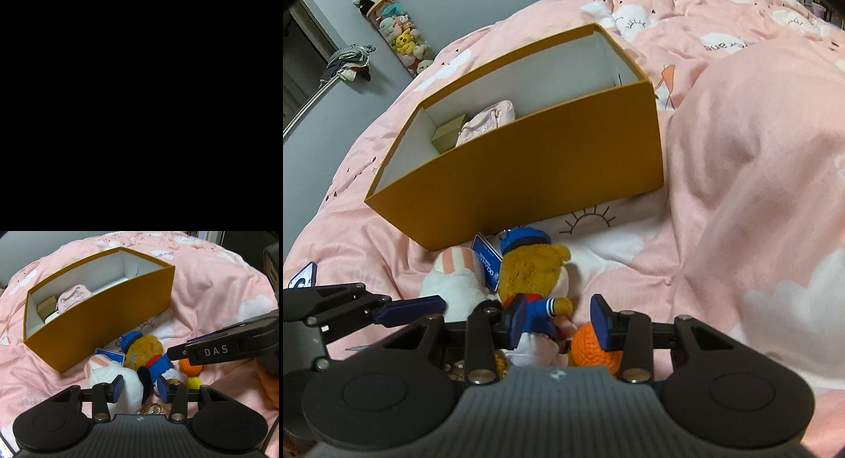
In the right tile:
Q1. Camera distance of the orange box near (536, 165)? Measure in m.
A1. It's 0.21 m away.

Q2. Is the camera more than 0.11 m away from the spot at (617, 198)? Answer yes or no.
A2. yes

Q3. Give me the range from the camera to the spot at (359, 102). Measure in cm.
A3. Roughly 120 cm from the viewpoint.

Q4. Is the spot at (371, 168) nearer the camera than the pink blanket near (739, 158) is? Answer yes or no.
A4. no

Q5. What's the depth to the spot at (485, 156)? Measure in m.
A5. The depth is 0.20 m.

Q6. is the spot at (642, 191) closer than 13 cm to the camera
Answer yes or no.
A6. no

